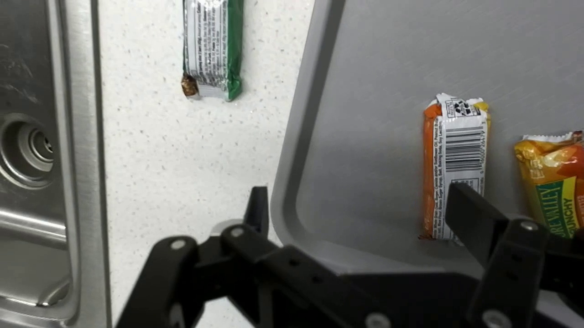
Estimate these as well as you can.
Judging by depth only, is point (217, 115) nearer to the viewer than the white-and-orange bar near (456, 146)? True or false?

False.

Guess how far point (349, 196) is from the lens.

The z-distance from the camera to point (349, 196) is 29 cm.

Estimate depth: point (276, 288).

Point (276, 288) sits 9 cm from the camera.

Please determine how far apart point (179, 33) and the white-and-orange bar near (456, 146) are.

Point (179, 33) and the white-and-orange bar near (456, 146) sit about 23 cm from each other.

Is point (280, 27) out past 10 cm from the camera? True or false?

True.

